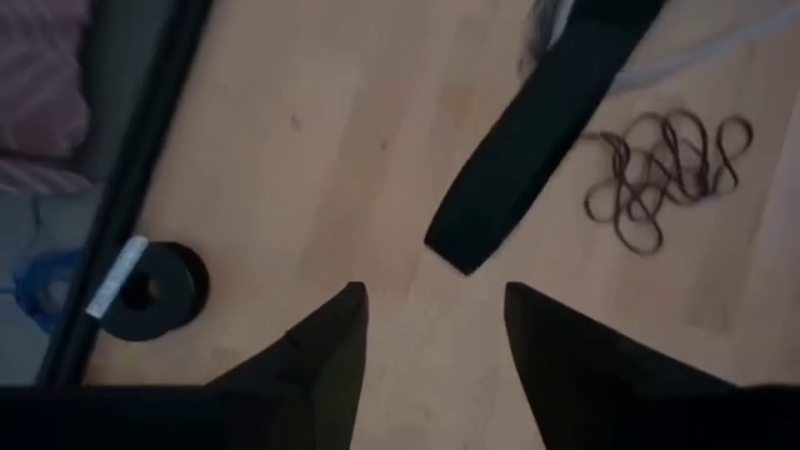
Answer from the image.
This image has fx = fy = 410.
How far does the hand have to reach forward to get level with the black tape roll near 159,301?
13.9 centimetres.
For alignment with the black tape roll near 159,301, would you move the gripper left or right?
Left.
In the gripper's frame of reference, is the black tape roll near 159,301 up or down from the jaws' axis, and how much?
Down 8.3 centimetres.
